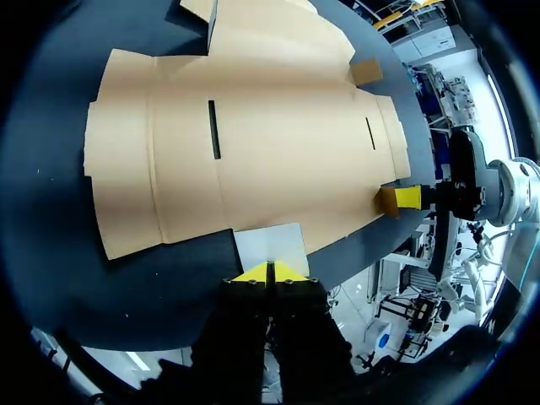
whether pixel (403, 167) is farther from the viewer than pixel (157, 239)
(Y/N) Y.
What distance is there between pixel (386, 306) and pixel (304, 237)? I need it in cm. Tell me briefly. Roughly 241.4 cm in a straight line.
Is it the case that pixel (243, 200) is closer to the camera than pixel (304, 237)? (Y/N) Y.
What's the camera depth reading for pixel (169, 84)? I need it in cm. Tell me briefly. Estimated at 9.2 cm.
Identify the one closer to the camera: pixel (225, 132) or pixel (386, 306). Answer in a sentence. Pixel (225, 132) sits closer.
